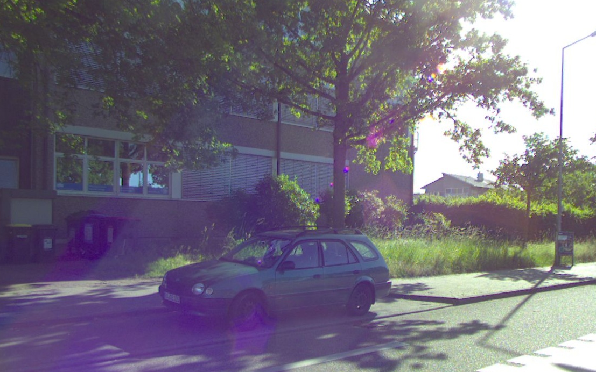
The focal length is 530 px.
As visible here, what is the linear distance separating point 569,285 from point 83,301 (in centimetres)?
1233

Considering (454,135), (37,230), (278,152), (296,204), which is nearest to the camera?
(37,230)

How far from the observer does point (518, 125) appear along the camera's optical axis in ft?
53.7

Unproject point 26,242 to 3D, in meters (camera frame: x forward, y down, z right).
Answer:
(14.14, 1.46, -7.33)

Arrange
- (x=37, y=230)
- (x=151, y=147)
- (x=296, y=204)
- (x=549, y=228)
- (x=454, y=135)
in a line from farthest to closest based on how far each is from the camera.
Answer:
(x=549, y=228)
(x=454, y=135)
(x=296, y=204)
(x=37, y=230)
(x=151, y=147)

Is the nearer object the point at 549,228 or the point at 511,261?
the point at 511,261

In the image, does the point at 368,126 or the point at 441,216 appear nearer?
the point at 368,126

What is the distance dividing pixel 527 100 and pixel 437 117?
286cm

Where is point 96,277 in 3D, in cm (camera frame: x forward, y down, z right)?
(1145, 193, -440)

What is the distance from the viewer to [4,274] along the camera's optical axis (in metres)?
11.5

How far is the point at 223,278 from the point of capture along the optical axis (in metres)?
7.42

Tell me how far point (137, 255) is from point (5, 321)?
684cm

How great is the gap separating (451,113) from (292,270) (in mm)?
12503

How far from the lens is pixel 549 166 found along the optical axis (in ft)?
75.6

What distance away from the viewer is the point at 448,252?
16.6m

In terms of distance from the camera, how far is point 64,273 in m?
11.9

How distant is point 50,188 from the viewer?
18.5 metres

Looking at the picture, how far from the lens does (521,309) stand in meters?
9.97

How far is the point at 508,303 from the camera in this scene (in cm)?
1079

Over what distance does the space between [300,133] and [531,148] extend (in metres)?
10.5

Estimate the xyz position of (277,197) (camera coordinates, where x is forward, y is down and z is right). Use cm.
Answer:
(1808, 39, -69)

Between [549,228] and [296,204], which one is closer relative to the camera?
[296,204]

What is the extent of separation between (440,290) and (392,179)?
65.3 feet
